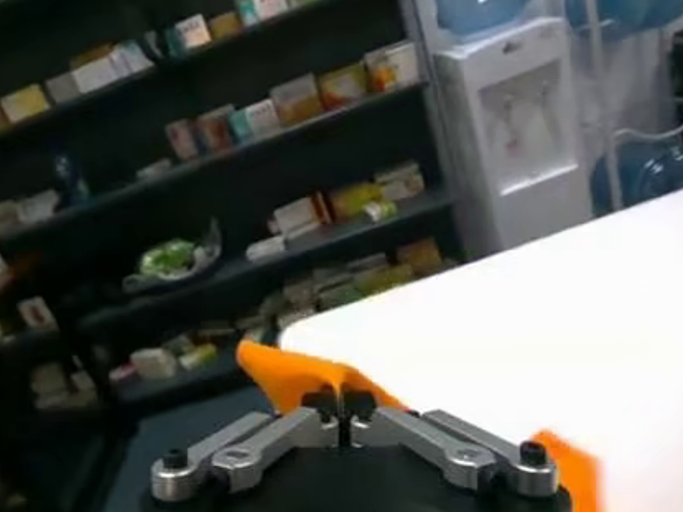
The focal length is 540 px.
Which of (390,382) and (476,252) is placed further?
(476,252)

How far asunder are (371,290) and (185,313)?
72.2 cm

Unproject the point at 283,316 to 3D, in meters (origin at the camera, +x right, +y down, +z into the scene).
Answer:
(-0.216, 0.226, 1.999)

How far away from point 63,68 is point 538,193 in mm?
1563

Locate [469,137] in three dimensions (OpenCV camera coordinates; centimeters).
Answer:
(37.0, -34.3, 161.7)

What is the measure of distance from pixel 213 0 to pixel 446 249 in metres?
1.165

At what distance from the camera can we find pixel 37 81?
1.752 metres

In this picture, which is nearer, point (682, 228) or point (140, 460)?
point (682, 228)

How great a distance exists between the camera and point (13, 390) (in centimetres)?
215.4

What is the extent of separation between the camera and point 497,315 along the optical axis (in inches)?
22.06

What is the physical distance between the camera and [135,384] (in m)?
2.014

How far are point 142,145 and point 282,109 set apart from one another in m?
0.524

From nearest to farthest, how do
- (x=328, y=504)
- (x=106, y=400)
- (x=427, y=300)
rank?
(x=328, y=504), (x=427, y=300), (x=106, y=400)

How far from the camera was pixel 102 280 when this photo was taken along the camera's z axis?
1.962m

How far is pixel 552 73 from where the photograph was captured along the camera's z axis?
152.1cm

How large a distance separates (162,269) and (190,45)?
70.2cm

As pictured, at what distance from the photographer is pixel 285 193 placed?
1944 mm

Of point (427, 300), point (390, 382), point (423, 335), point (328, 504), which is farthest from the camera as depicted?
point (427, 300)

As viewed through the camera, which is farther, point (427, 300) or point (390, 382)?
point (427, 300)

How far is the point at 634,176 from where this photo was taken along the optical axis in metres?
1.782

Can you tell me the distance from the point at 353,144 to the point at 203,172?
53.2cm

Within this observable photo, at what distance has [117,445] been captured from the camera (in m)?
1.923

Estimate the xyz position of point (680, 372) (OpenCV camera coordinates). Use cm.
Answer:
(25.6, 8.9, 42.3)
